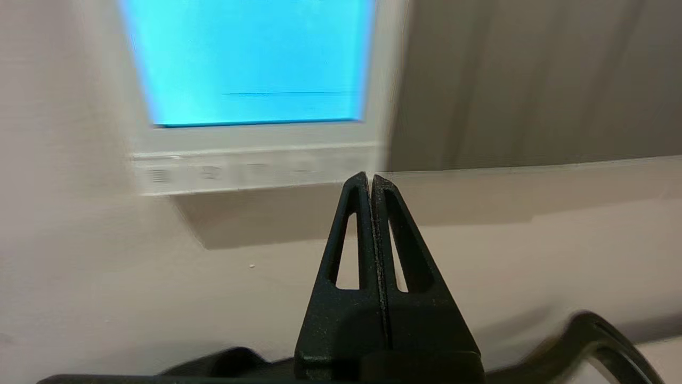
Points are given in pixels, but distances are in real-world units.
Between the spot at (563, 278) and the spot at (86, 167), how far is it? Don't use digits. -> Twenty-nine centimetres.
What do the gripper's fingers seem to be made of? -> They seem to be made of black plastic.
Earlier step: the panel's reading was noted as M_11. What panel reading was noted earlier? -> M_11
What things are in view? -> A white-framed device with a bright blue screen and a row of buttons, a pale wall, a grey surface at the upper right, and a black gripper.
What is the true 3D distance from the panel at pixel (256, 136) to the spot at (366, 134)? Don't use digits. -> Four centimetres.
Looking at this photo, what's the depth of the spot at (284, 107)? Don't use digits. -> Eleven centimetres.
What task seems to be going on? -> The gripper seems to be approaching the screen device, perhaps to press one of its buttons.
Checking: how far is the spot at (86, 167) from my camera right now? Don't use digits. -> Thirteen centimetres.
